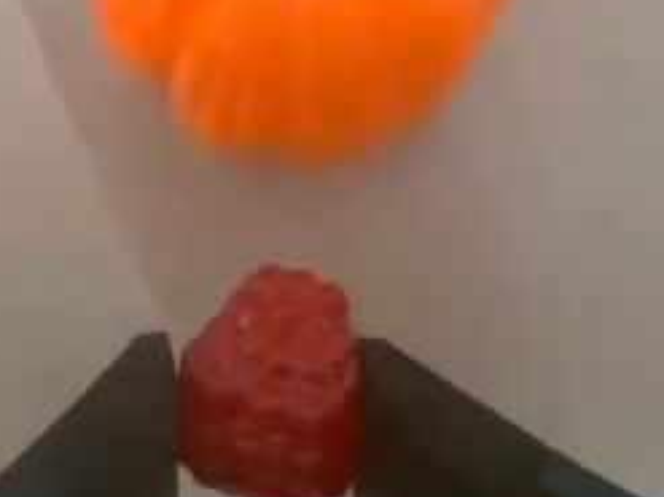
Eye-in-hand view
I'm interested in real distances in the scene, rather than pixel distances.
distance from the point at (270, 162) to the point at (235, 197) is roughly 0.7cm
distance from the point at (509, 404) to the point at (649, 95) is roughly 4.7cm
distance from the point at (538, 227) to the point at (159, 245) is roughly 5.4cm
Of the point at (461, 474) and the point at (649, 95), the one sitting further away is the point at (649, 95).
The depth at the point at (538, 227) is 12.9cm.
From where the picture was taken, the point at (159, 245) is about 12.7cm away.
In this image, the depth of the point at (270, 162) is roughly 12.7cm.
